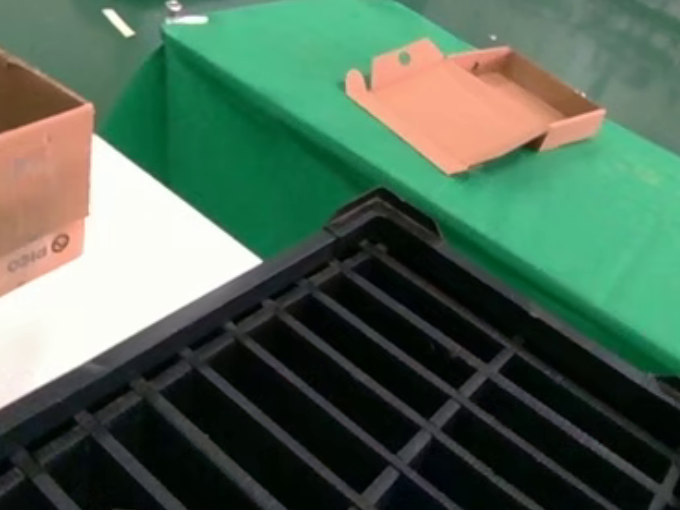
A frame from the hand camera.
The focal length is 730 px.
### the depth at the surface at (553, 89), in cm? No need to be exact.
134 cm

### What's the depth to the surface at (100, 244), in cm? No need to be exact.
71 cm

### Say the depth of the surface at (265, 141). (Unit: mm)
1118 mm

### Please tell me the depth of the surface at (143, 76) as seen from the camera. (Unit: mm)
1269 mm

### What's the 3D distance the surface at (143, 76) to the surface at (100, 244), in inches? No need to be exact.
26 in

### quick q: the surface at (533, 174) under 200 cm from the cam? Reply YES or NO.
YES

